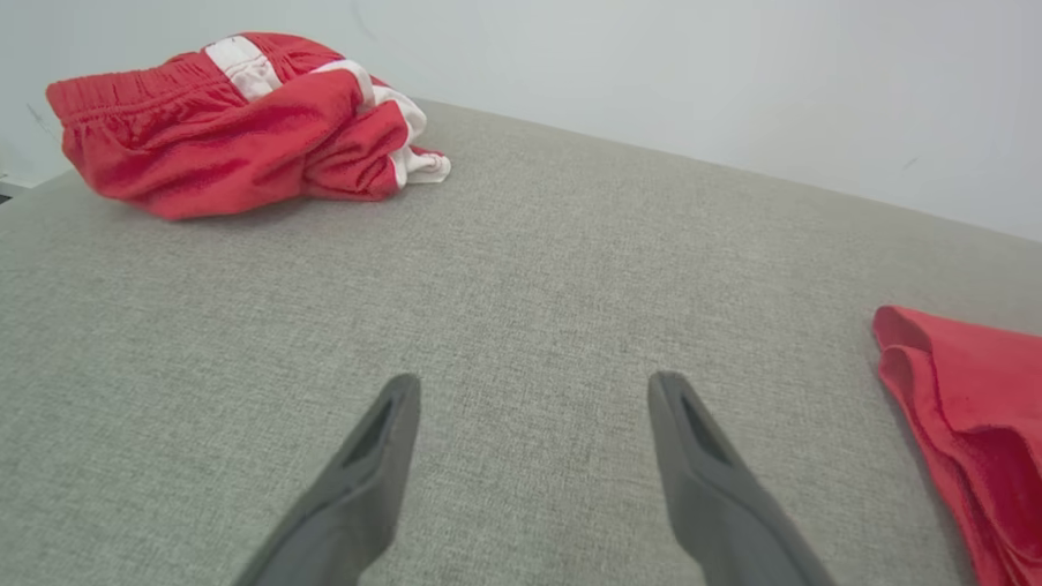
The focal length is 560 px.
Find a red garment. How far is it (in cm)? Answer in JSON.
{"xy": [232, 129], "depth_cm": 24.3}
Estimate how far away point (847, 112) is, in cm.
53.3
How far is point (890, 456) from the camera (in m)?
0.204
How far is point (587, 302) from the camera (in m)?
0.242
